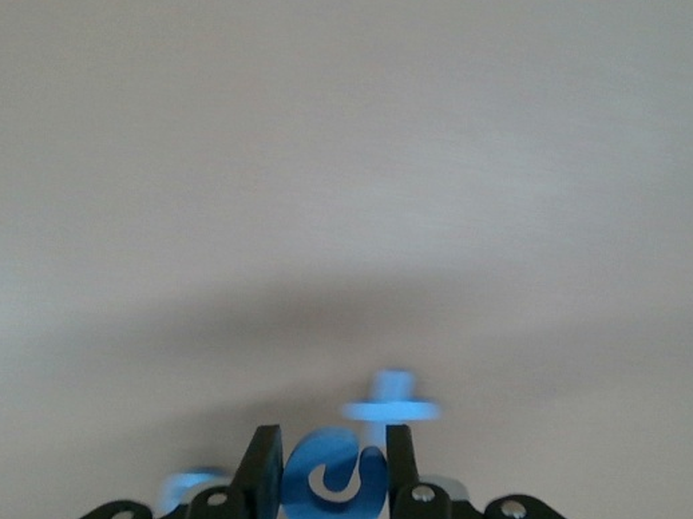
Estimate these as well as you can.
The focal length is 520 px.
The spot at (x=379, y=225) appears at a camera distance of 24.5 centimeters.
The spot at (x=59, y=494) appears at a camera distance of 26.1 centimeters.
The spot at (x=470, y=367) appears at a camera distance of 24.4 centimeters.
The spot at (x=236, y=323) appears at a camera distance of 25.2 centimeters.
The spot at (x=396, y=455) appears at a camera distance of 13.6 centimeters.
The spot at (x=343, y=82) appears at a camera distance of 24.4 centimeters.
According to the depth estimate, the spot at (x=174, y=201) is 25.2 centimeters from the camera.
